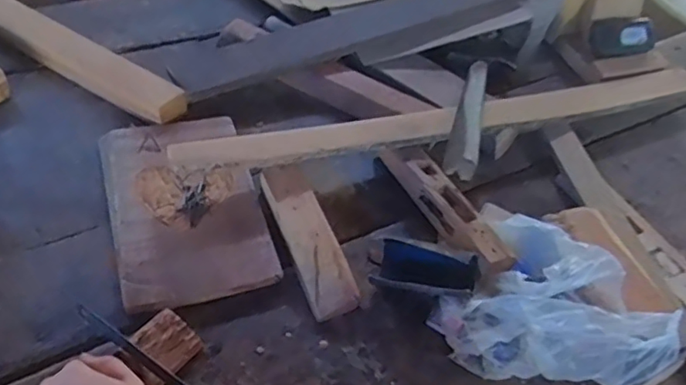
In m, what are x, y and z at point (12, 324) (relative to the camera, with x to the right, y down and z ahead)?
(-0.301, 0.120, 0.523)

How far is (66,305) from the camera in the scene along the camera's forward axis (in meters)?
0.537

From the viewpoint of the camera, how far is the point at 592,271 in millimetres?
551

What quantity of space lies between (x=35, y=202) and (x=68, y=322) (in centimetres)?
15.4

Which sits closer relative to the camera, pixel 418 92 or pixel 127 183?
pixel 127 183

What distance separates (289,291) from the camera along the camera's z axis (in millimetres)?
581

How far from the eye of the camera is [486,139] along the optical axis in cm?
73.9

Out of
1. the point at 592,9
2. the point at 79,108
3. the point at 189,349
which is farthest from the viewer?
the point at 592,9

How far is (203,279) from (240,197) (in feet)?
0.360

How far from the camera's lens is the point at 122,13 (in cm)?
84.7

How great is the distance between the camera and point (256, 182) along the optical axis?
647 mm

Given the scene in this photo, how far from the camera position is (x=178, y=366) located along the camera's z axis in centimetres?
50.5

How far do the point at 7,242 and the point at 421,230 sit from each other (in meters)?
0.433

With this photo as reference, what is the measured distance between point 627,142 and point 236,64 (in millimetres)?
536

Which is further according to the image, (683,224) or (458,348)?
(683,224)

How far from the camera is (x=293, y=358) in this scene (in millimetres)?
541

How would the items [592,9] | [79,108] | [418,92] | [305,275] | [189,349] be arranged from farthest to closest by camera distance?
[592,9] → [418,92] → [79,108] → [305,275] → [189,349]

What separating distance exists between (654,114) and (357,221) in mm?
491

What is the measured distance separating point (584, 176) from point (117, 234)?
0.551 meters

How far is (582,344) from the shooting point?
51.9cm

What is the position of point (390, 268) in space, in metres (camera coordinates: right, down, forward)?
(0.049, 0.080, 0.610)

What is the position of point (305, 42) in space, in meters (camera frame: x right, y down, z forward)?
(-0.052, -0.207, 0.810)

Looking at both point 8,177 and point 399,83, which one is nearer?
point 8,177
